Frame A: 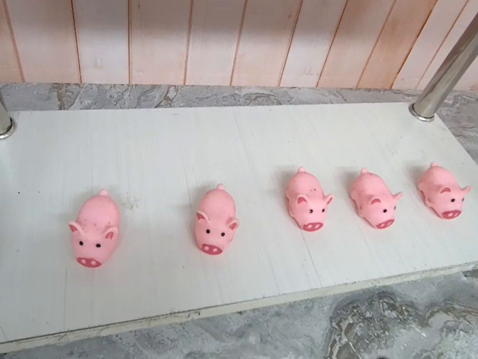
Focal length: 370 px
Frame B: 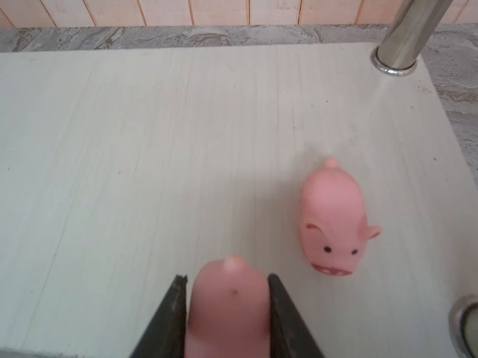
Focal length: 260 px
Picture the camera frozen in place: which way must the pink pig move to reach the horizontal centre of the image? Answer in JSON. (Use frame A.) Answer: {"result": "right"}
